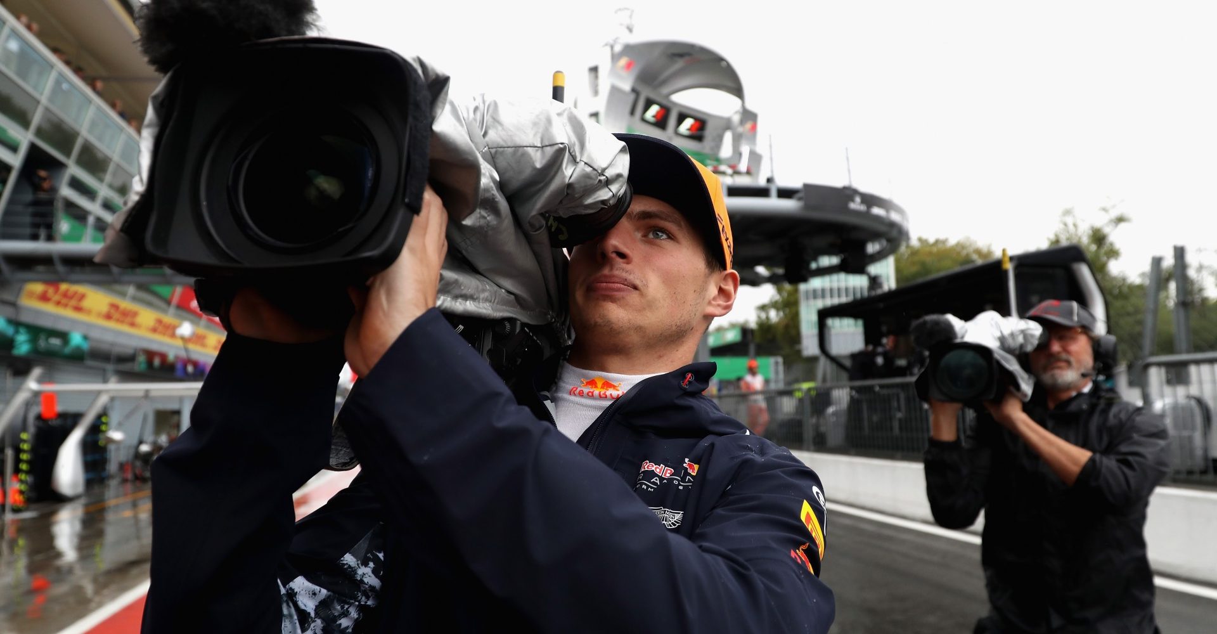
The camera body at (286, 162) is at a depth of 0.791 meters.
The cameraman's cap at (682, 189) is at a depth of 1.281 meters.
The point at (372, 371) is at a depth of 0.757 meters.
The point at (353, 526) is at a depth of 1.104 meters.
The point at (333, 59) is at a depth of 0.762 meters.
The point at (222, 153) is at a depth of 0.773 meters.
